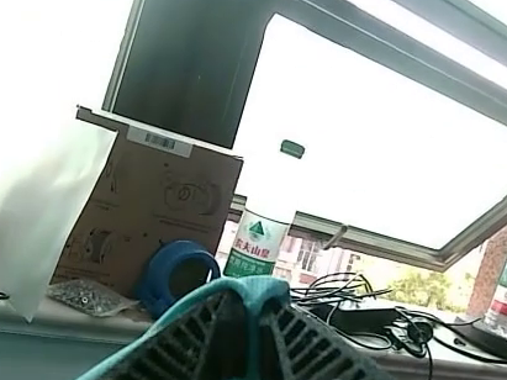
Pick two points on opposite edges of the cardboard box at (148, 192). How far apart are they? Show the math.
Physical span ≈ 19.8 cm
Endpoints: (127, 295), (161, 130)
Span in the image = sqrt((161 - 127)^2 + (295 - 130)^2) = 168 px
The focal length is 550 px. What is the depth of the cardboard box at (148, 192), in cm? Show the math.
Distance from the camera = focal length * physical span / span in the image = 550 * 19.8 / 168 = 64.8 cm
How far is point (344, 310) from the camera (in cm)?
77.9
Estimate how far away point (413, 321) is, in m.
0.860
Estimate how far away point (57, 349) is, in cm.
56.6
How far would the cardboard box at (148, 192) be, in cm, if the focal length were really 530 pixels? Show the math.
Distance from the camera = focal length * physical span / span in the image = 530 * 19.8 / 168 = 62.5 cm
